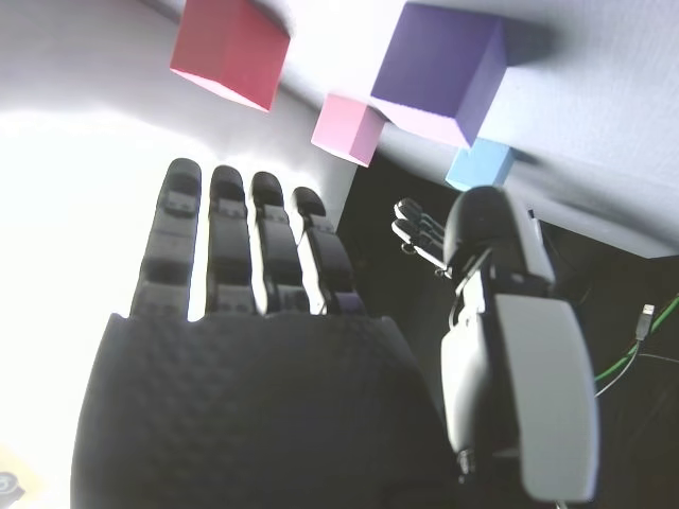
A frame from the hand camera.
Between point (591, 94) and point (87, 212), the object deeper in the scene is point (87, 212).
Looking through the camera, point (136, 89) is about 363 mm away.
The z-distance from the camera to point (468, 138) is 178 mm.
